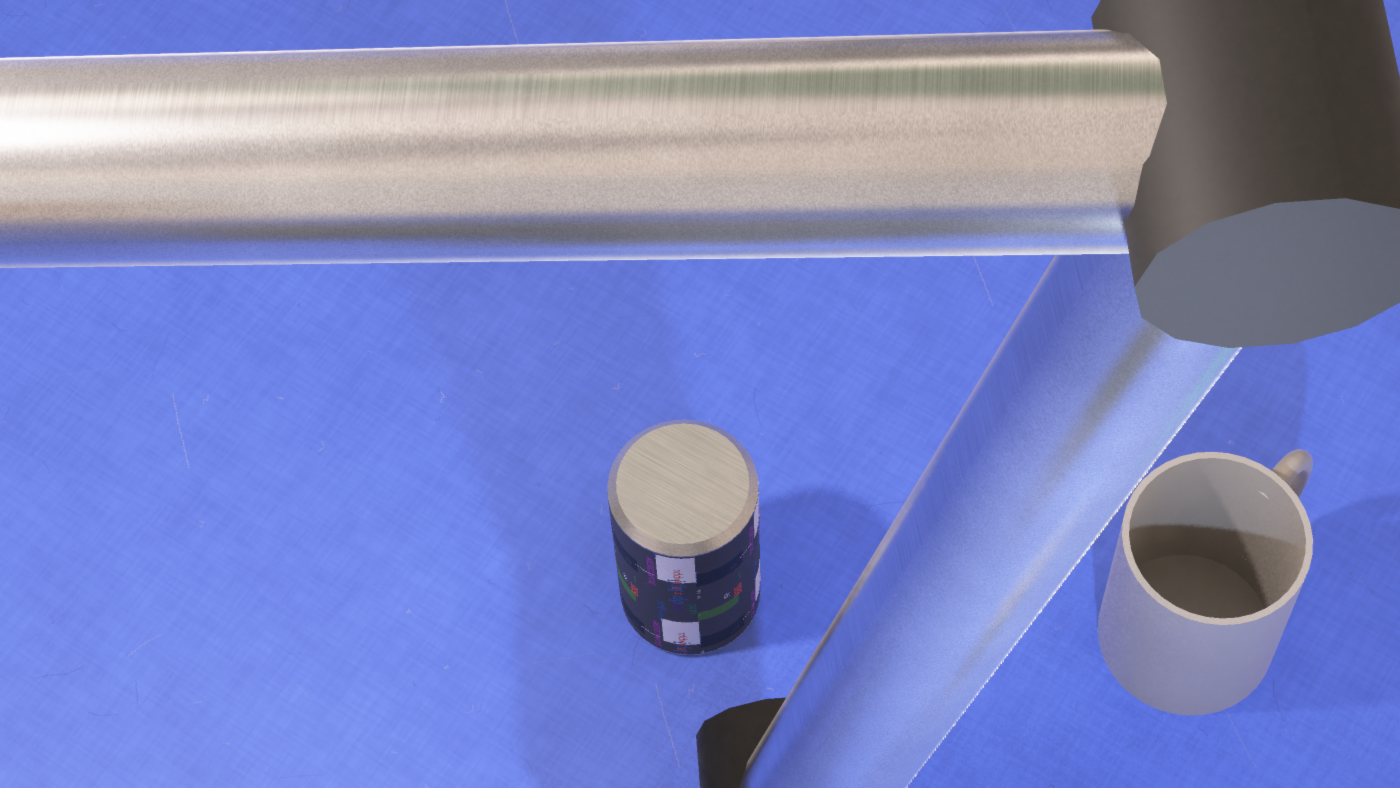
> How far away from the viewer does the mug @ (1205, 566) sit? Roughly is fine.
Approximately 1.4 m
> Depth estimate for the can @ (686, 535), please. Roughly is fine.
Approximately 1.2 m
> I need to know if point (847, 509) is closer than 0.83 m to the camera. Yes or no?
No
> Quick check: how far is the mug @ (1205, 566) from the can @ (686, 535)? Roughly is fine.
Approximately 0.3 m
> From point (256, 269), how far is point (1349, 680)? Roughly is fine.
Approximately 0.6 m
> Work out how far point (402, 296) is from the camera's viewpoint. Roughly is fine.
Approximately 1.4 m
